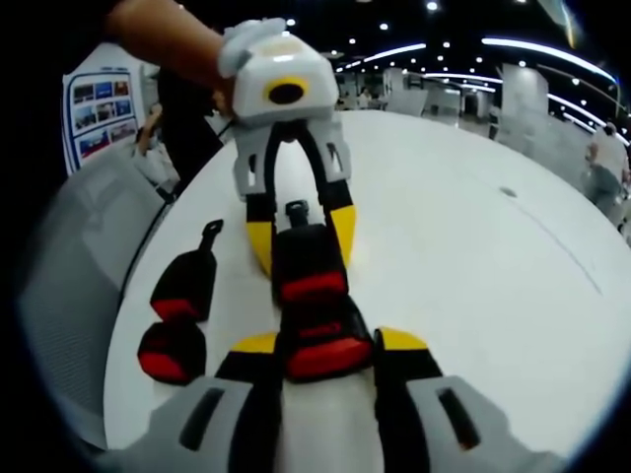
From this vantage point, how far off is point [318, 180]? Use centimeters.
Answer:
16.3 cm
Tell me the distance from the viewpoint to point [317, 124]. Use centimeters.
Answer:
15.0 cm
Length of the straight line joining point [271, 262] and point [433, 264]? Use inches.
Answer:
5.4 in
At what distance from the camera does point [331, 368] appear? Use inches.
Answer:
3.7 in
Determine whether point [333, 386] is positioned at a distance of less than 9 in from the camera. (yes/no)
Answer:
yes
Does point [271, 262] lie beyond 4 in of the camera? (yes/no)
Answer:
yes
